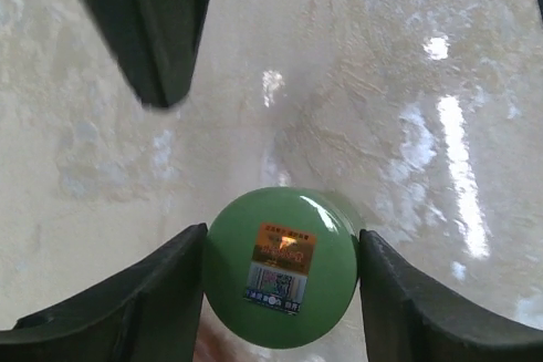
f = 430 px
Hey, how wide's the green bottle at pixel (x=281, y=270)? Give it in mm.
48 mm
